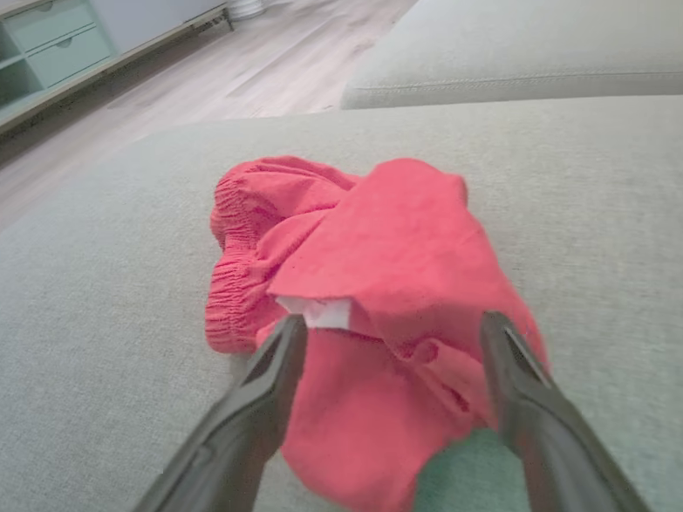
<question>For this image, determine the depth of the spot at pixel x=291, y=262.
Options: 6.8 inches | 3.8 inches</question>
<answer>6.8 inches</answer>
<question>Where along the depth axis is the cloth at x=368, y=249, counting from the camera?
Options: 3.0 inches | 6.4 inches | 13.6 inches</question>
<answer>6.4 inches</answer>
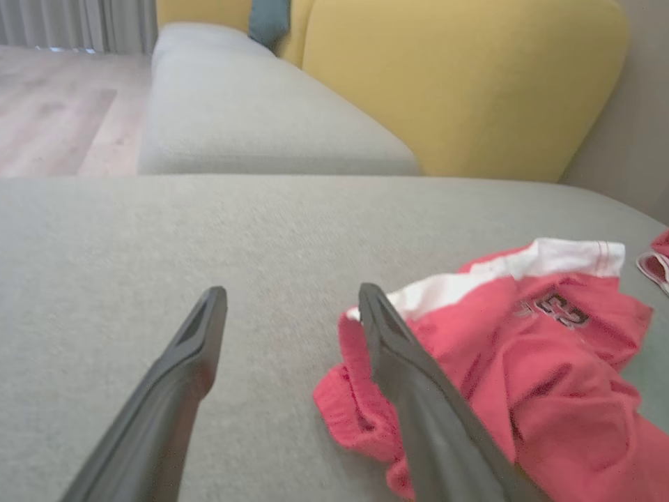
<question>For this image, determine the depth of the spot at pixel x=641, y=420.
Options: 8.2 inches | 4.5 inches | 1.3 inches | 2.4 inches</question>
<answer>8.2 inches</answer>
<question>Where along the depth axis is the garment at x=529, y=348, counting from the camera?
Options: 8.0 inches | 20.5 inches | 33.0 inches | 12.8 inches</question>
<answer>8.0 inches</answer>
